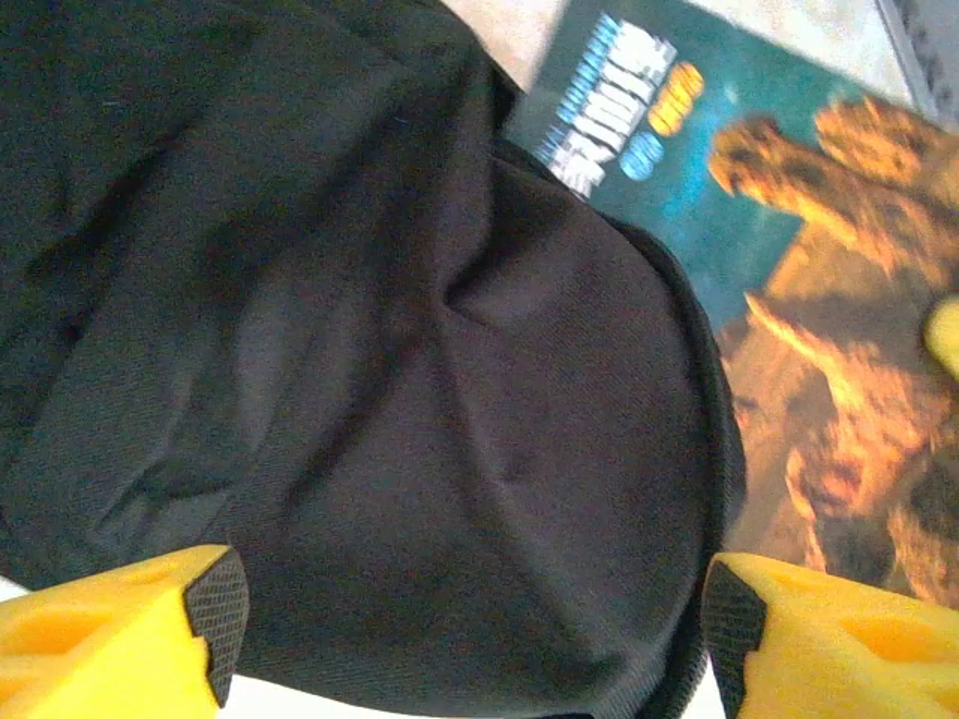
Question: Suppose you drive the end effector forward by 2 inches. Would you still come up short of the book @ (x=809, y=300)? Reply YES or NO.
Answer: YES

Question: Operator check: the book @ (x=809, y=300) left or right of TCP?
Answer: right

